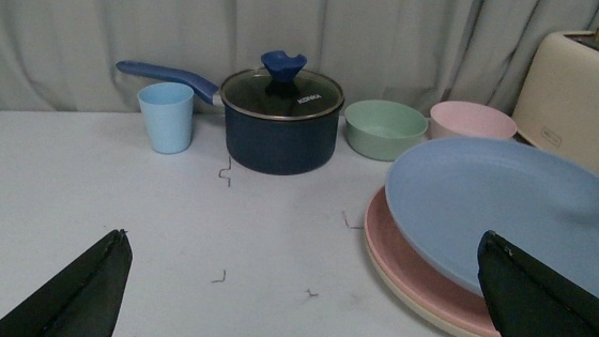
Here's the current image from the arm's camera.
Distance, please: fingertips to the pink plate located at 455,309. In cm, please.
My estimate: 32.1 cm.
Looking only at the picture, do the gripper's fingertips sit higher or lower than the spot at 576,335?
In the picture, the gripper's fingertips appear higher than the spot at 576,335.
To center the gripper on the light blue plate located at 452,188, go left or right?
right
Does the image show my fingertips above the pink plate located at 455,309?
Yes.
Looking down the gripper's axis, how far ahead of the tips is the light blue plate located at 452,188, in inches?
Approx. 12.3 in.
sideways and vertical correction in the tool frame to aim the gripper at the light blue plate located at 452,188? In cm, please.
The gripper should go 21.4 cm right and 21.4 cm down.
